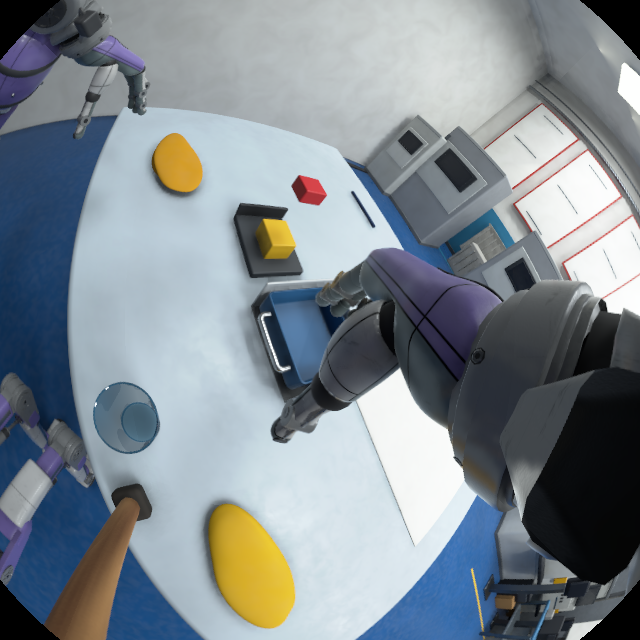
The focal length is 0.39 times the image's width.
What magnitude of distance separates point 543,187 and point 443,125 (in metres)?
1.883

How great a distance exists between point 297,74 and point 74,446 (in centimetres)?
315.0

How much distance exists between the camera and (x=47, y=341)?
2.024ft

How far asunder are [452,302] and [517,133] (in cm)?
499.4

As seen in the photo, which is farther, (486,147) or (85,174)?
(486,147)

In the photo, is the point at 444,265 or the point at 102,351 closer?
the point at 102,351

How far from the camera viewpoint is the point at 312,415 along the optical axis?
0.406 ft

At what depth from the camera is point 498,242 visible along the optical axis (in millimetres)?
3145

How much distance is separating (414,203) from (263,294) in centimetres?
335.0

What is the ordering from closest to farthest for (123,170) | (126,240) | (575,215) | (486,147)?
1. (126,240)
2. (123,170)
3. (575,215)
4. (486,147)

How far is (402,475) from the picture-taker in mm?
445

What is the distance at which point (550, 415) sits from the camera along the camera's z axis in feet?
0.043

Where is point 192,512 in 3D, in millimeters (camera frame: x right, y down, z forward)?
(-174, 263, 235)

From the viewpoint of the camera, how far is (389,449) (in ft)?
1.501

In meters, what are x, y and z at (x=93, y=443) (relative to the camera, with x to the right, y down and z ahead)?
(-0.298, 0.163, 0.200)

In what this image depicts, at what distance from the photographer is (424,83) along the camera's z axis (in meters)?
1.984

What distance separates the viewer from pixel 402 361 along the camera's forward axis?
0.076 m

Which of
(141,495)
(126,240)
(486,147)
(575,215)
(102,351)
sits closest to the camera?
(141,495)

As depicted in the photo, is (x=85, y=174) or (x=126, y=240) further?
(x=85, y=174)

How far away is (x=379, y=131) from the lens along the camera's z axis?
9.058ft

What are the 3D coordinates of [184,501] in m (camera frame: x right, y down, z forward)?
(-0.184, 0.246, 0.238)

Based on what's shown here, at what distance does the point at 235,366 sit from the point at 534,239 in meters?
3.132

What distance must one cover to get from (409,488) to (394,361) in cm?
53.0
